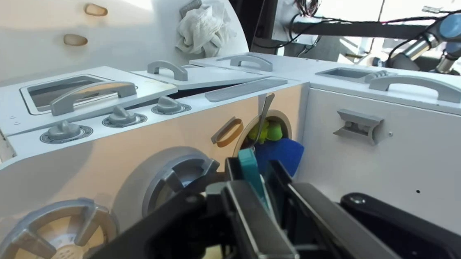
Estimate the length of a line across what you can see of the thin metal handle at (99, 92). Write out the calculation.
Real size ≈ 12.1 cm
Endpoints: (50, 106), (133, 83)
Size in pixels = √((133 - 50)² + (106 - 83)²) = 86 px
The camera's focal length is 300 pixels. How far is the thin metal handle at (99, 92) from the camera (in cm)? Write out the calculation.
Distance = focal length × real size / size in pixels = 300 × 12.1 / 86 = 42.2 cm
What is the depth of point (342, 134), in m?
0.545
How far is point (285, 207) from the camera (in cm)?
14.0
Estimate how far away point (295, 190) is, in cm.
13.1
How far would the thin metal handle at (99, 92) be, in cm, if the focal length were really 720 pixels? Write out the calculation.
Distance = focal length × real size / size in pixels = 720 × 12.1 / 86 = 101.3 cm
